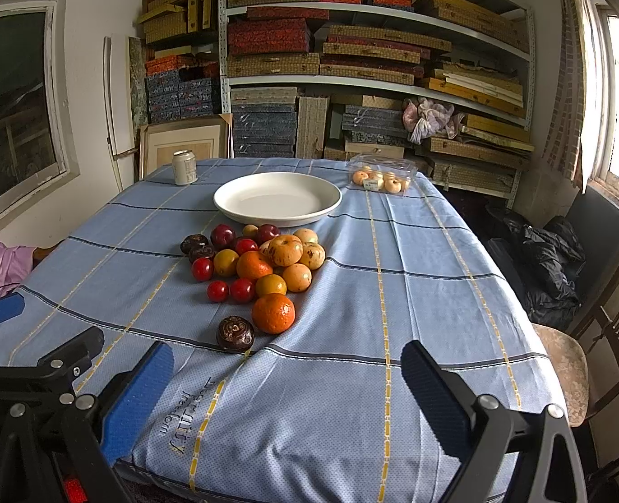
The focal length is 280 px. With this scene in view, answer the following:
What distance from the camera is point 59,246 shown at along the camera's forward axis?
39.3 centimetres

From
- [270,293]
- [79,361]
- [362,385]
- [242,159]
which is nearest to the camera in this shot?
[79,361]

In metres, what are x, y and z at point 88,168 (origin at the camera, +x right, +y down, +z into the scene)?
(-1.252, -0.502, 1.165)

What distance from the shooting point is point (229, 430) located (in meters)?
0.19

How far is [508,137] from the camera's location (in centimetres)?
124.0

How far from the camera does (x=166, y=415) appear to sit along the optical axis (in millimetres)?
190

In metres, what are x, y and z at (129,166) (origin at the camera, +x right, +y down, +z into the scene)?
(-1.184, -0.589, 1.509)

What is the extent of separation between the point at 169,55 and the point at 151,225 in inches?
64.44

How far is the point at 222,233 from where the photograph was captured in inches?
16.28

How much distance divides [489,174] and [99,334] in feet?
6.03

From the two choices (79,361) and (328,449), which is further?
(328,449)

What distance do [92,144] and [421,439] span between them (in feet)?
6.02

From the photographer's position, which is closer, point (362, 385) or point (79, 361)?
point (79, 361)

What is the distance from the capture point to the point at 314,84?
4.719ft

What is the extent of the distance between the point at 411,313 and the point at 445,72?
59.57 inches

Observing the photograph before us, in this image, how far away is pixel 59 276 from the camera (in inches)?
12.96

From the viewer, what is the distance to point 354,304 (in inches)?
13.41

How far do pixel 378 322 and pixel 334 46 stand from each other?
4.865 ft

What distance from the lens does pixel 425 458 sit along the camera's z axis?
17.0 centimetres

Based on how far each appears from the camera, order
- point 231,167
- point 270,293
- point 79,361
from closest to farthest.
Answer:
point 79,361 → point 270,293 → point 231,167

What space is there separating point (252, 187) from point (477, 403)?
0.61 m

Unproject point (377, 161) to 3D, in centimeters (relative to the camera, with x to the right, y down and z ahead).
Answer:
(17.6, -23.1, 67.2)
